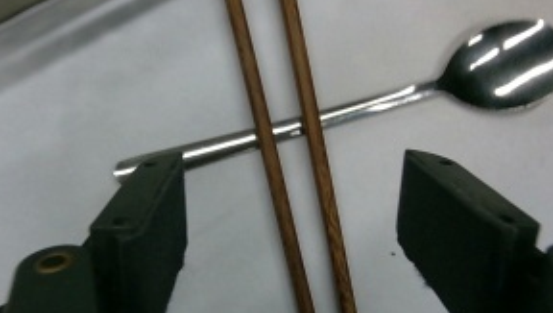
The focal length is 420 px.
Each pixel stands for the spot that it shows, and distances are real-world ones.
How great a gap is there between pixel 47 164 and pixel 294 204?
92mm

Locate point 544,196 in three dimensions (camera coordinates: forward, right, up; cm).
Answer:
(17.5, 11.0, -1.7)

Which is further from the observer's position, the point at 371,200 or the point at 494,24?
the point at 494,24

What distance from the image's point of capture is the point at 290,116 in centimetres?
16.5

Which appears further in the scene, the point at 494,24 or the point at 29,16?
the point at 494,24

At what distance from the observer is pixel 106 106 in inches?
6.10

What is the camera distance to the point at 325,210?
0.524ft

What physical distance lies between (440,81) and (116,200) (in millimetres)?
145

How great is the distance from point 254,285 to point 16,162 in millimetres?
97

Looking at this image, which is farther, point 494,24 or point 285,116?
point 494,24

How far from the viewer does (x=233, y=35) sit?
0.168 m

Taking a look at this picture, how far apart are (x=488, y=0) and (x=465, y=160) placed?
75mm

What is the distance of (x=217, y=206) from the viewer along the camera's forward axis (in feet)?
0.508

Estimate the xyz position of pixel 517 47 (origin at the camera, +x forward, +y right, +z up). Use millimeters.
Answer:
(170, 97, 44)

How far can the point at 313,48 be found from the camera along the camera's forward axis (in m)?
0.172

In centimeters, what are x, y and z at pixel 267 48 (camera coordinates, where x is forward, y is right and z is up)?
(16.9, -0.4, 4.4)

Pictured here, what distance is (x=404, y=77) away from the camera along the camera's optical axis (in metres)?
0.175

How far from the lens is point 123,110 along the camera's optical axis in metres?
0.156

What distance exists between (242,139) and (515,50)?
11.5 cm

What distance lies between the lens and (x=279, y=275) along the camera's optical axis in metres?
0.154

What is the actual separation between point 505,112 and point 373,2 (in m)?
0.073
